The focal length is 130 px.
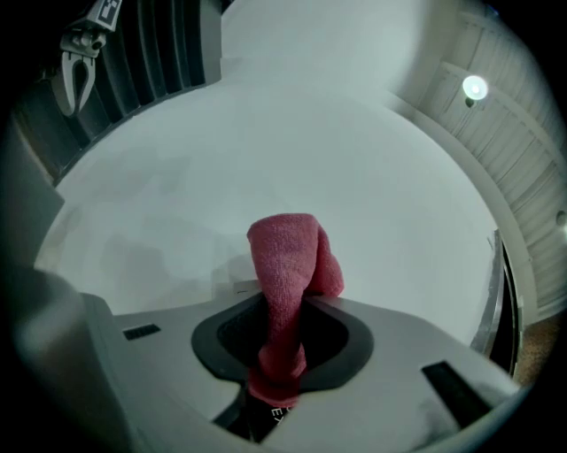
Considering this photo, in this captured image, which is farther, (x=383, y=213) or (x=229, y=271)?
(x=383, y=213)

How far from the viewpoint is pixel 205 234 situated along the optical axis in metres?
0.131

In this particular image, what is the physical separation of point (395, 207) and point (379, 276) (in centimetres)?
13.2

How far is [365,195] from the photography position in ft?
0.617

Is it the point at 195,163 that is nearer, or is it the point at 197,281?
the point at 197,281

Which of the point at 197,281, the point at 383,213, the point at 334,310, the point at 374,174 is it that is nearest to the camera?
the point at 334,310

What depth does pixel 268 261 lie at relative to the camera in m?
0.091

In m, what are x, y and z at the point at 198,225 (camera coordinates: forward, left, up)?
(0.136, 0.096, -0.005)

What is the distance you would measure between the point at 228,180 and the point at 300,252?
0.143 metres

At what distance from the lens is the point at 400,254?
5.58 inches

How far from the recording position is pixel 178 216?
0.452 feet

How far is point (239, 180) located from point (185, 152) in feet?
0.492

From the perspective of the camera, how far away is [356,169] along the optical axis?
22.3cm

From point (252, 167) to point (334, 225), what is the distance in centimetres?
14.4

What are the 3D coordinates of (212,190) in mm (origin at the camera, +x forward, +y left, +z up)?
(162, 94, 40)

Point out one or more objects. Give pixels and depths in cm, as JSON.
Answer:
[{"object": "cloth", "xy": [285, 266], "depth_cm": 8.9}]

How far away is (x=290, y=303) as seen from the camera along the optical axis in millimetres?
81

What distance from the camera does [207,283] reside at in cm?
10.7
